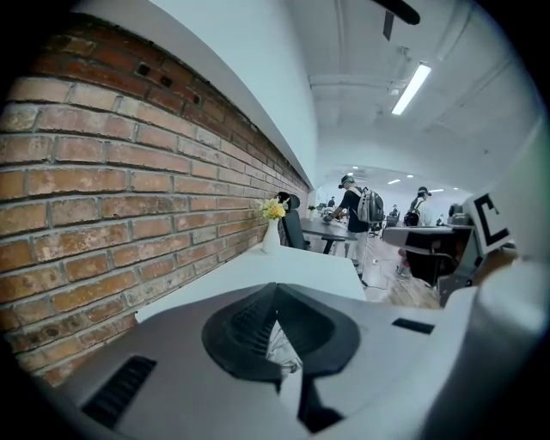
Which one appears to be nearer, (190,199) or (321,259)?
(190,199)

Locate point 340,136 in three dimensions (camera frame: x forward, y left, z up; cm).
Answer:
(274.8, -167.6, 213.1)

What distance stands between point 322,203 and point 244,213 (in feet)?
18.221

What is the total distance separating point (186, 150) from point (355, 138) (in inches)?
147.92

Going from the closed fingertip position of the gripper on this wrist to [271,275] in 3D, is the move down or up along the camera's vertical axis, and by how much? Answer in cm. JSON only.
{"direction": "down", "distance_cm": 18.1}

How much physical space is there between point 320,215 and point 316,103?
2.600m

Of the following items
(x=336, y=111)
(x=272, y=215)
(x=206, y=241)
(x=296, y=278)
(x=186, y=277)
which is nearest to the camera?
(x=186, y=277)

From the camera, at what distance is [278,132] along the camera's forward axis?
25.06 inches

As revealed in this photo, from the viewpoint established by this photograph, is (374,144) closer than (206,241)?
No

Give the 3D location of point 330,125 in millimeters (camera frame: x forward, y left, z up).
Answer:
(2750, -1436, 2449)

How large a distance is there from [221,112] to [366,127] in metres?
3.835

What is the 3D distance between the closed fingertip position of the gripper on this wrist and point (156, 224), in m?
0.370

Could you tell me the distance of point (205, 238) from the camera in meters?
0.457

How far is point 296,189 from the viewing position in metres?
1.786

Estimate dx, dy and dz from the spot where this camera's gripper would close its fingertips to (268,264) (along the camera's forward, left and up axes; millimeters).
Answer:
(509, 37, -163)

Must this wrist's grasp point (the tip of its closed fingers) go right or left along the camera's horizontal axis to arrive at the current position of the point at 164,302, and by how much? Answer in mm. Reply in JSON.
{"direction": "left", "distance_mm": 335}

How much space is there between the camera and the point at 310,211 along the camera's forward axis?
2206 mm

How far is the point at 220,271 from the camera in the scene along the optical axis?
1.654 ft

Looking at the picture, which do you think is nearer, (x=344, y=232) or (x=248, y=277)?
(x=248, y=277)

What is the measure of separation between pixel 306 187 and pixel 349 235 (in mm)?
1563

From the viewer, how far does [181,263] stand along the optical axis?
0.364m

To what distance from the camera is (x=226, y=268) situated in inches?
21.15

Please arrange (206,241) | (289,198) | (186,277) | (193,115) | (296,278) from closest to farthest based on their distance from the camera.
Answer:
(193,115)
(186,277)
(206,241)
(296,278)
(289,198)

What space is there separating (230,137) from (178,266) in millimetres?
543

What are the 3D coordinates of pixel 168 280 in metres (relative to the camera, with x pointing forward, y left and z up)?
(0.318, 0.328, -0.188)

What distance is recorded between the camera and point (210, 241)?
0.483 meters

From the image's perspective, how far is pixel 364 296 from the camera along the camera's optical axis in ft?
1.263
